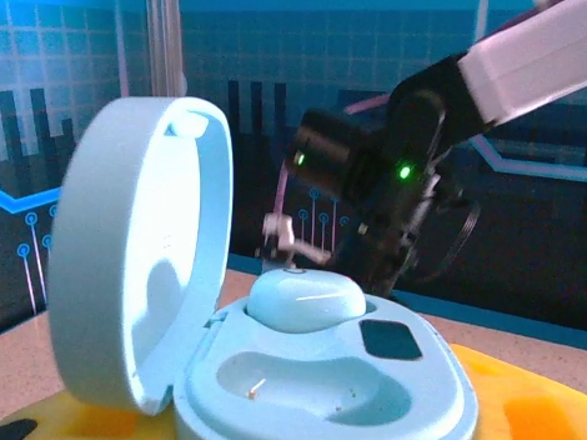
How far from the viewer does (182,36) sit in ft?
2.63

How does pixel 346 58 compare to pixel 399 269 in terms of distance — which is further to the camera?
pixel 346 58

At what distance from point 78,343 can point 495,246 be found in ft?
2.24

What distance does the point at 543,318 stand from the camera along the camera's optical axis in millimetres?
669

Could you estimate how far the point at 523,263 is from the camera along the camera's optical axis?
66.0cm

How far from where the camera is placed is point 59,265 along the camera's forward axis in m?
0.06

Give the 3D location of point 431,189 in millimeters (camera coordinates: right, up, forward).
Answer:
(107, 24, 369)

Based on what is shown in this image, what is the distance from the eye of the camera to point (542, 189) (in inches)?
24.39

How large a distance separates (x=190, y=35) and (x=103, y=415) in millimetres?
807

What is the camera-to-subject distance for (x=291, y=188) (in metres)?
0.80

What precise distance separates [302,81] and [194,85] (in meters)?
0.20

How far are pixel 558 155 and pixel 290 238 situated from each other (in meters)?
0.39

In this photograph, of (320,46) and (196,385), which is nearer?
(196,385)

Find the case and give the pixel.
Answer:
(317, 396)

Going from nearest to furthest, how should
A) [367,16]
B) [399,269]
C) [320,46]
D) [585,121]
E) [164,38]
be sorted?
[399,269] < [585,121] < [367,16] < [320,46] < [164,38]

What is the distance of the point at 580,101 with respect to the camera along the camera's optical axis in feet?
1.87

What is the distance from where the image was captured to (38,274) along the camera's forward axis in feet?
2.29

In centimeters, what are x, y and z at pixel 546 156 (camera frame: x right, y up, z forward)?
(32.7, 8.1, 60.7)
